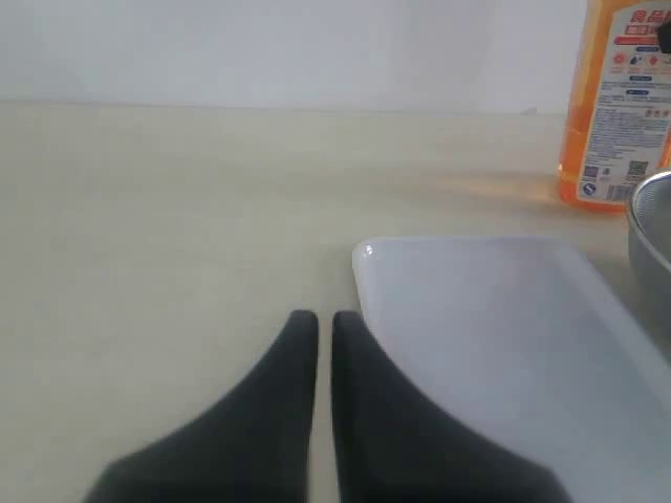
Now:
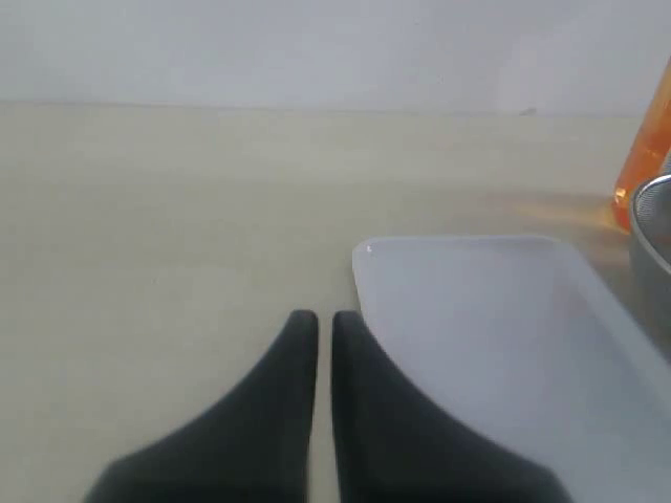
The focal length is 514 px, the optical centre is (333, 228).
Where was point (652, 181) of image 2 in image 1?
[649, 178]
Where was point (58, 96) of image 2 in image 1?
[54, 97]
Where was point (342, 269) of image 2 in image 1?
[341, 269]
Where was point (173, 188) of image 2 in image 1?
[171, 188]
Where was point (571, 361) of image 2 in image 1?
[571, 359]
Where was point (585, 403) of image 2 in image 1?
[585, 402]
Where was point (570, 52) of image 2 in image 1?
[568, 51]
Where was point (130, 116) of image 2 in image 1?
[127, 117]
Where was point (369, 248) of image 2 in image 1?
[369, 249]
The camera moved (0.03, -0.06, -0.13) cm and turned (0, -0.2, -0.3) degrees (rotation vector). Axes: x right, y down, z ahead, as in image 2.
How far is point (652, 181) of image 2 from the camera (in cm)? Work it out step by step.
Same point in image 1: (649, 178)
Lens distortion: small
Corrected for the turn = (649, 178) rotated by (0, 0.2, 0.3) degrees = (652, 180)
Parallax in y = 180 - 181 = -1 px, too small to triangulate
Estimated depth: about 42.2 cm
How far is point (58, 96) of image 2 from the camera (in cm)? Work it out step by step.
Same point in image 1: (54, 97)
Lens distortion: small
Corrected for the turn = (54, 97) rotated by (0, 0.2, 0.3) degrees = (57, 96)
Parallax in x = 57 - 58 = -1 px, too small to triangulate
Estimated depth: about 70.1 cm
